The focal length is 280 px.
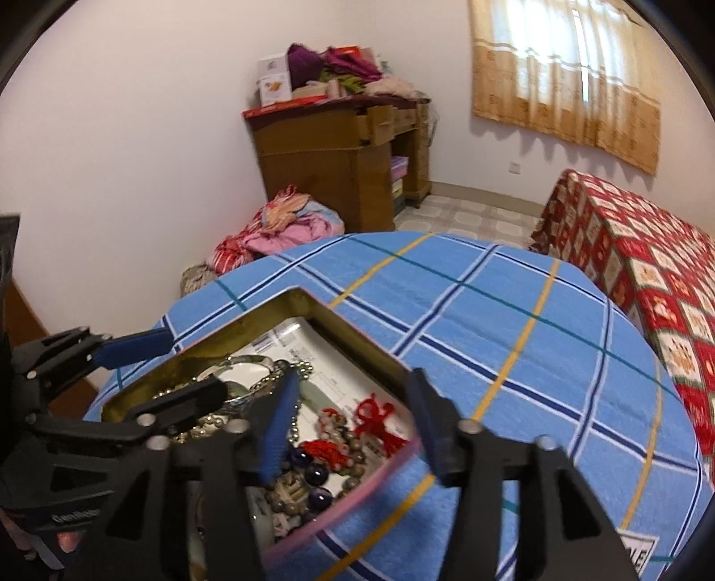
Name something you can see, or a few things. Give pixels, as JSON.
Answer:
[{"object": "red knotted cord", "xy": [375, 420]}]

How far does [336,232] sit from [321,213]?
0.12m

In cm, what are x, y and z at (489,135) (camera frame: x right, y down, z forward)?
(99.1, -119.1, 146.7)

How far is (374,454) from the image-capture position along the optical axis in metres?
0.15

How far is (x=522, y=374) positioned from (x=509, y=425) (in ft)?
0.14

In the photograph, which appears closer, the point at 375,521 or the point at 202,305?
the point at 375,521

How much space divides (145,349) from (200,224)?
1102 millimetres

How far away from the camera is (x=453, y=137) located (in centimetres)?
161.9

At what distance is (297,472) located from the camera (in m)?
0.14

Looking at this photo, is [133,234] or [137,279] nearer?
[133,234]

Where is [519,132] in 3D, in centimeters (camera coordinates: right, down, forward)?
(117.3, -118.7, 132.5)

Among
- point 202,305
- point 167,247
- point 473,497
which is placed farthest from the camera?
point 167,247

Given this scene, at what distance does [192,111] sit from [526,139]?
197.3 centimetres

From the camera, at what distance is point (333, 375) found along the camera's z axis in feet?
0.64

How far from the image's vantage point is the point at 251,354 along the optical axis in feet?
0.68

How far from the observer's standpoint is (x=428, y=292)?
24.4 centimetres

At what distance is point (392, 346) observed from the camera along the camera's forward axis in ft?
0.69

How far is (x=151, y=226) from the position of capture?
2.717 ft
